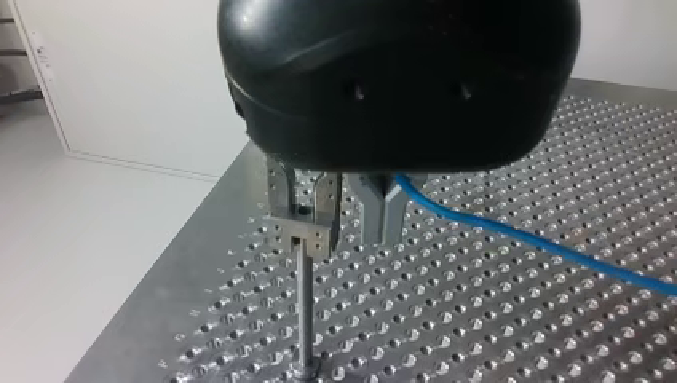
1. Could you tell me how far apart the spot at pixel column 182, row 152 and the small U-shaped metal clip at column 300, row 233 really are in centimeters? Answer in JSON.
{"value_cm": 139.6}
2. whats closer to the camera the spot at pixel column 508, row 329 or the small U-shaped metal clip at column 300, row 233
Answer in JSON.
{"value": "small U-shaped metal clip at column 300, row 233"}
3. how far away is the spot at pixel column 182, row 152 from the camera in this shot
In centimeters, please. Answer in JSON.
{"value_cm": 151.6}
4. Please tell me the depth of the spot at pixel column 505, row 193 as seen from the camera. In centimeters, please. Answer in JSON.
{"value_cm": 44.5}
5. Between the spot at pixel column 118, row 216 and the spot at pixel column 508, row 329, what's the distance in centimeters? Answer in JSON.
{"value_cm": 134.8}
